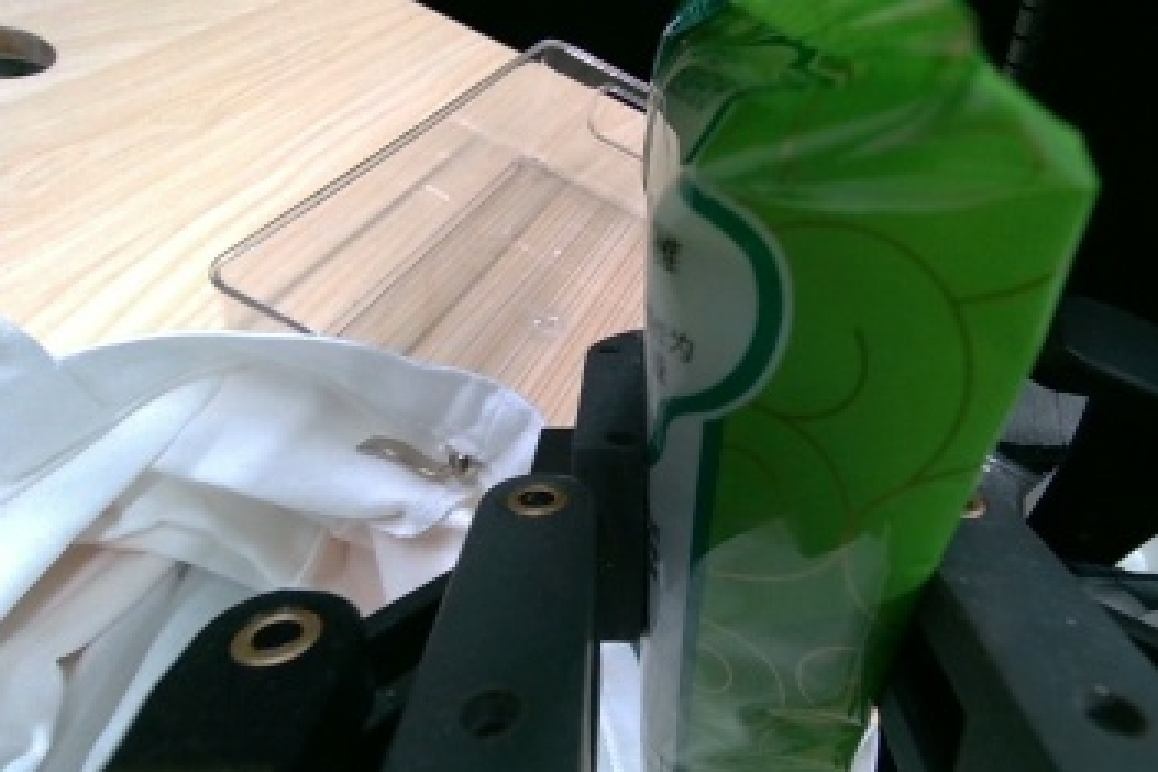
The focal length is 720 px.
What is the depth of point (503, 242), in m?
0.394
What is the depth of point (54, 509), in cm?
17.8
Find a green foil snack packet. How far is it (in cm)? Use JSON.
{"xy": [872, 189], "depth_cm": 4.8}
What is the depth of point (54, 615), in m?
0.197
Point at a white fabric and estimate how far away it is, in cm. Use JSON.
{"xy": [173, 489], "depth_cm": 20.2}
